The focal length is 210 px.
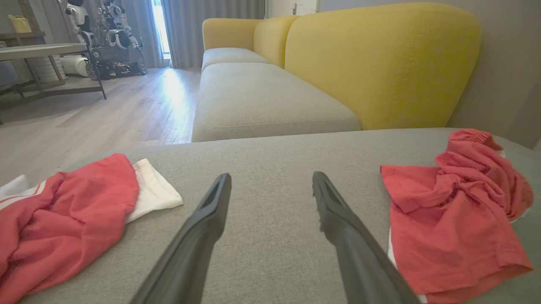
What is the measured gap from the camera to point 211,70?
121.2 centimetres

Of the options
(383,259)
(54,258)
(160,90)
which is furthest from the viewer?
(160,90)

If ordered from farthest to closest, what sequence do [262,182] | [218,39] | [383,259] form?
[218,39] > [262,182] > [383,259]

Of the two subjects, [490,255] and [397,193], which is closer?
[490,255]

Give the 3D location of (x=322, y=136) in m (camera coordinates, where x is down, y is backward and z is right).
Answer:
(-0.057, -0.471, 0.119)

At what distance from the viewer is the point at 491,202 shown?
0.698 feet

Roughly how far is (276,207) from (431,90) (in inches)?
26.75

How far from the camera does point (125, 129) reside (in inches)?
51.72

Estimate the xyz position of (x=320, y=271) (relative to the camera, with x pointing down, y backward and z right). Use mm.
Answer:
(109, -201, 49)

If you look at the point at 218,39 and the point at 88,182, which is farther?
the point at 218,39

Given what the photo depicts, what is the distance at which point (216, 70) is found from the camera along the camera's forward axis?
1.191 m

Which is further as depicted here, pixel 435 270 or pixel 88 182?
pixel 88 182

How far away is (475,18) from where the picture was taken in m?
0.566

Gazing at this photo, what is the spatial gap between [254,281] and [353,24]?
3.062ft

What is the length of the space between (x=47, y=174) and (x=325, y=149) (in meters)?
1.241

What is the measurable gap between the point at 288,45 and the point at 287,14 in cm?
112.3

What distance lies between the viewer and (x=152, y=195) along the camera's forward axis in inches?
10.89

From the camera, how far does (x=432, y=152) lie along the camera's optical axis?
1.317 feet

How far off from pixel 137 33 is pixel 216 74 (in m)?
2.817

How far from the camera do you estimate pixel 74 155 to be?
3.399 feet

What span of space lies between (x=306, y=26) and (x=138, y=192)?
4.155ft

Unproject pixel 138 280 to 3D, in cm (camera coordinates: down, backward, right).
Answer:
(11.3, -18.8, -12.4)

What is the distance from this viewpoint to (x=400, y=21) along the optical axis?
0.588 meters
